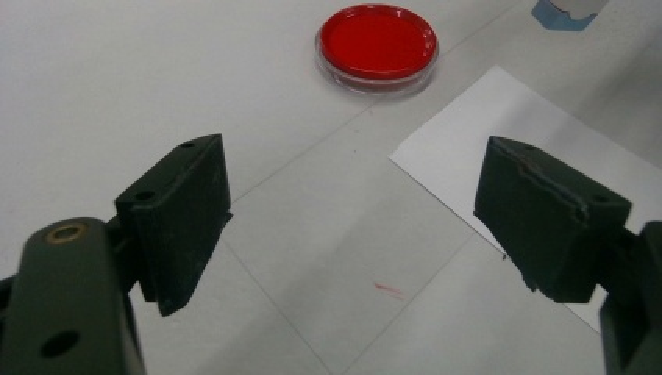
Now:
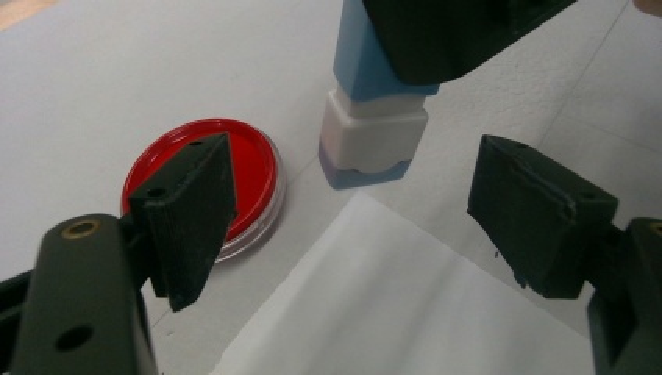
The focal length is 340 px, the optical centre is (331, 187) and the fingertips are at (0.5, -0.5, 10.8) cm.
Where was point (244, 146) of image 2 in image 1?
[406, 24]
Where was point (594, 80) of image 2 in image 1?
out of view
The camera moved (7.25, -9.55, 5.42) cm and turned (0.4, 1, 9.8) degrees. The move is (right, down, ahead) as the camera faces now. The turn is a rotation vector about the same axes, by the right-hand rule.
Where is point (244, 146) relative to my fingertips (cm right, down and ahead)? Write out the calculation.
Same point in image 1: (406, 24)
Lens distortion: small
Without the rotation = (406, 24) rotated by (-0.4, -1, -9.8) degrees = (371, 18)
Shift in y = 18 - 146 = -128 px
Pixels from centre = 18 - 187 = -169 px
Depth = (focal length × move down - pixels from centre × move ahead) / shift = (340 × (-9.55) - (-169) × 5.42) / (-128) = (-3247 - (-915.98)) / (-128) = -2331.02 / (-128) = 18.2 cm
Right of the camera = (x - centre x) × depth / focal length = (244 - 331) × 18.2 / 340 = -4.7 cm
Down from the camera = (y - centre y) × depth / focal length = (146 - 187) × 18.2 / 340 = -2.2 cm
From the fingertips = (right, down, depth) - fingertips = (-4.7, -2.2, 18.2) - (0.5, -0.5, 10.8) = (-5.2, -1.7, 7.4) cm
Between the fingers? no
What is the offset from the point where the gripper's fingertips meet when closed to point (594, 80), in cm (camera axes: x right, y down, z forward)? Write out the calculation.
Same point in image 1: out of view, so can't triangulate
Depth by eye ≈ 20.1 cm
Right of the camera ≈ 15.7 cm
Down from the camera ≈ -6.4 cm
From the fingertips = (right, down, depth) - fingertips = (15.7, -6.4, 20.1) - (0.5, -0.5, 10.8) = (15.2, -5.9, 9.3) cm
Between the fingers? no
